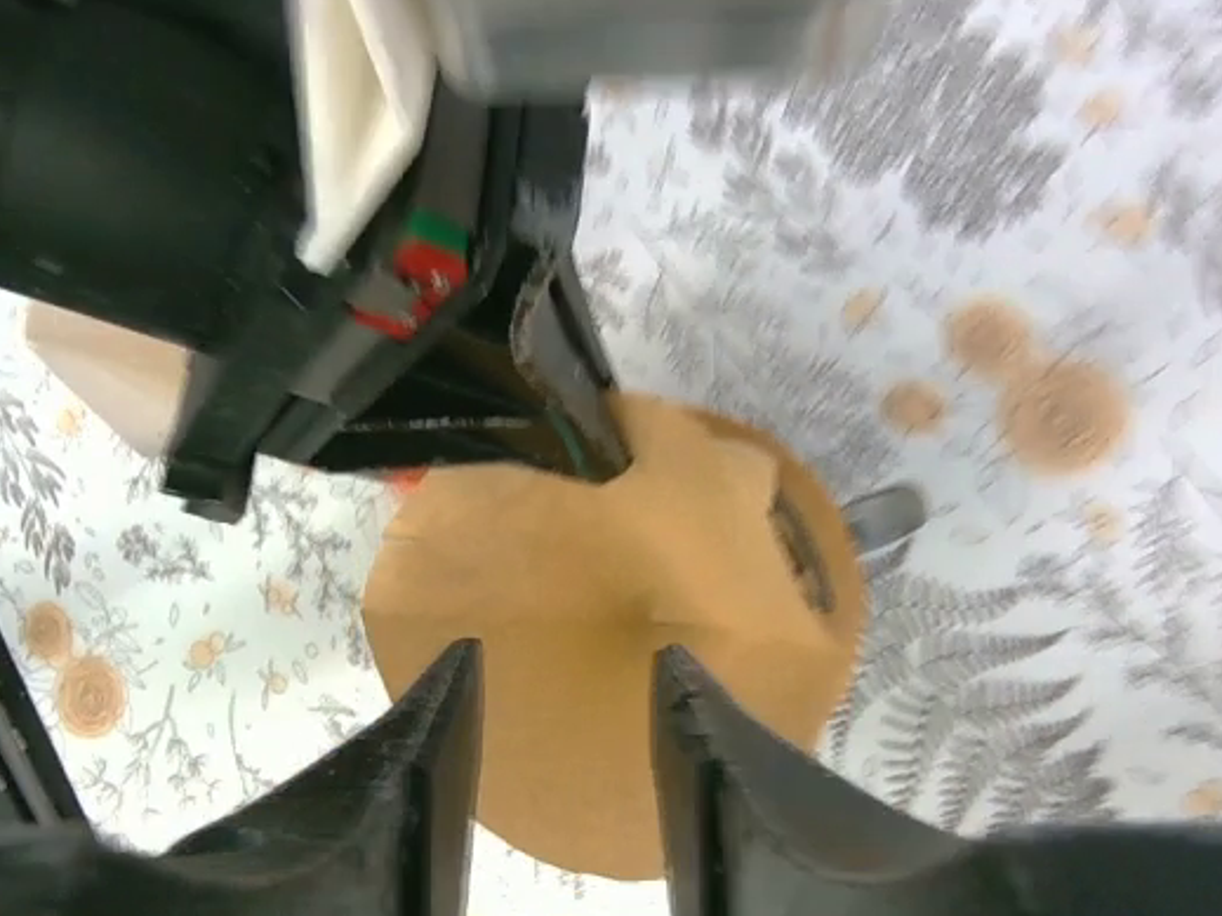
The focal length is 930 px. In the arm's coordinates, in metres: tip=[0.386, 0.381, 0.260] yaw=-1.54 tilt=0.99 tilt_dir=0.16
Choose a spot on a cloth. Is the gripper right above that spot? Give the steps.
Cloth: pixel (1013, 269)
Going straight down, the gripper lands at: (636, 654)
Error right in the image ≈ 0.136 m
Error up in the image ≈ 0.148 m
Image right, in the arm's axes = (cos(yaw), sin(yaw)) = (cos(-1.54), sin(-1.54)) = (0.031, -1.000)
Image up, in the arm's axes = (-sin(yaw), cos(yaw)) = (1.000, 0.031)
Move = error right * image right + error up * image up = 0.136 * (0.031, -1.000) + 0.148 * (1.000, 0.031) = (0.152, -0.131) m
New position = tip + move = (0.386, 0.381) + (0.152, -0.131) = (0.538, 0.250) m
Length of the move = sqrt(0.152^2 + (-0.131)^2) = 0.201 m
Lined up (within 0.02 m)? 0.201 >= 0.02, so no
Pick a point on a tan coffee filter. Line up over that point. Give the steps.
Tan coffee filter: pixel (573, 575)
Going straight down, the gripper lands at: (636, 654)
Error right in the image ≈ -0.016 m
Error up in the image ≈ 0.022 m
Image right, in the arm's axes = (cos(yaw), sin(yaw)) = (cos(-1.54), sin(-1.54)) = (0.031, -1.000)
Image up, in the arm's axes = (-sin(yaw), cos(yaw)) = (1.000, 0.031)
Move = error right * image right + error up * image up = -0.016 * (0.031, -1.000) + 0.022 * (1.000, 0.031) = (0.022, 0.017) m
New position = tip + move = (0.386, 0.381) + (0.022, 0.017) = (0.408, 0.398) m
Length of the move = sqrt(0.022^2 + 0.017^2) = 0.028 m
Lined up to begin with (within 0.02 m)? 0.028 >= 0.02, so no
